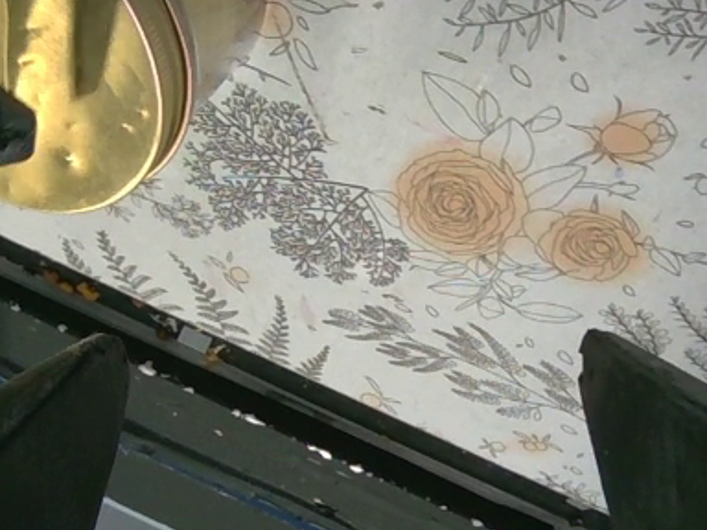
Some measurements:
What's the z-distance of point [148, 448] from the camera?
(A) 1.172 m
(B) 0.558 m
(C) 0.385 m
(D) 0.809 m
C
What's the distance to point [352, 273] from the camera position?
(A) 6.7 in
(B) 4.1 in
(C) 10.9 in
C
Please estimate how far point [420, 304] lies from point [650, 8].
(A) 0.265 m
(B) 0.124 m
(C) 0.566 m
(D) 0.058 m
B
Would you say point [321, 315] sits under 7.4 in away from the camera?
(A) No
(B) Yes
A
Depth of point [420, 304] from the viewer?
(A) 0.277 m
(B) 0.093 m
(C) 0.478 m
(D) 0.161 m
A
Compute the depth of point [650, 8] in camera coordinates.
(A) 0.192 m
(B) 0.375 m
A
